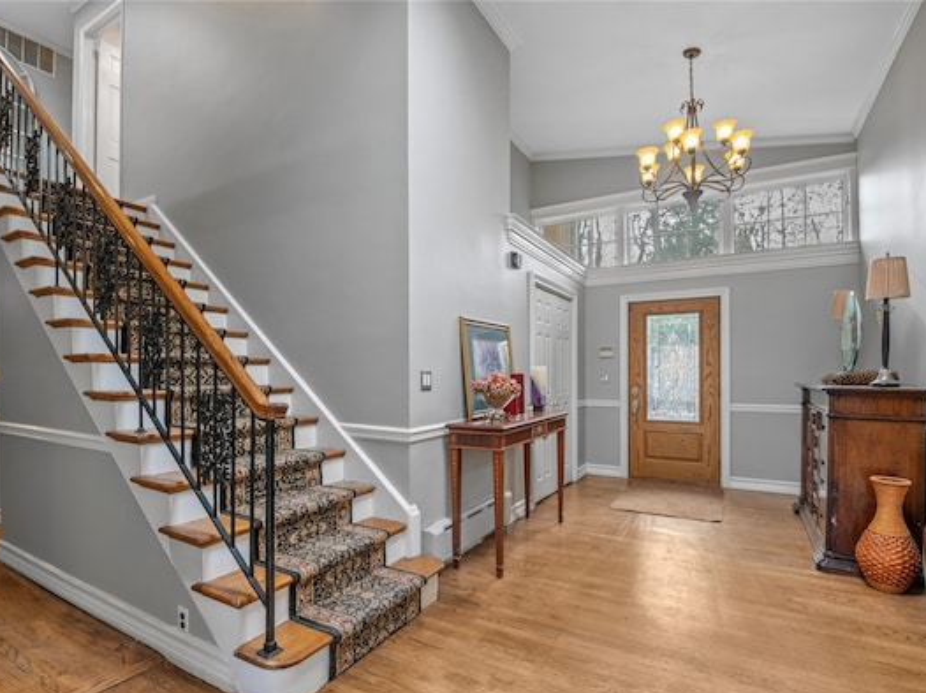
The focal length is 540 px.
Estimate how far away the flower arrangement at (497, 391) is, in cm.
346.5
